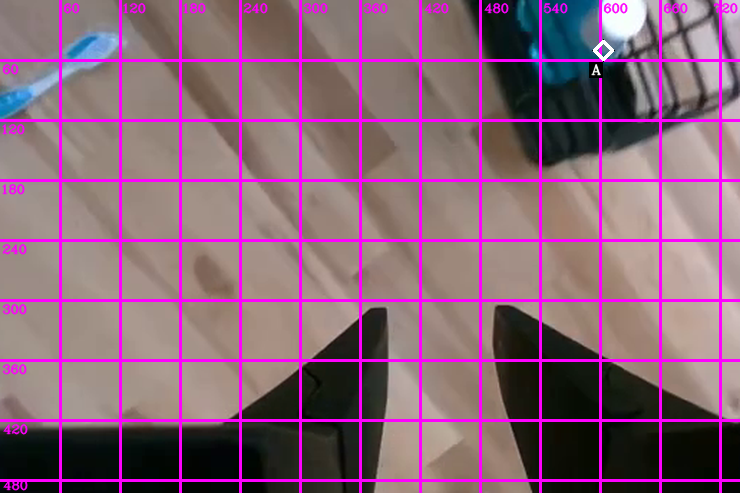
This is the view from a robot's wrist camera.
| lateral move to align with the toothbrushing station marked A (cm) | 9 right |
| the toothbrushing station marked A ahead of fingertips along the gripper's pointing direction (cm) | 15 |
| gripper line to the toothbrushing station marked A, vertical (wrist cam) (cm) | 6 up |
